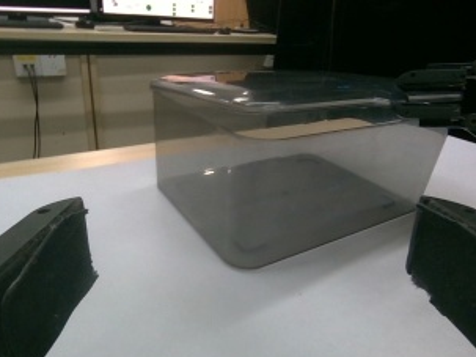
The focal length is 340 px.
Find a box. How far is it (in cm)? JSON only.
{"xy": [294, 162], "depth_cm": 21.5}
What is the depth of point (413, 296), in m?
0.23
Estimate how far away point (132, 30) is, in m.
1.51
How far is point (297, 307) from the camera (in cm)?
21.8
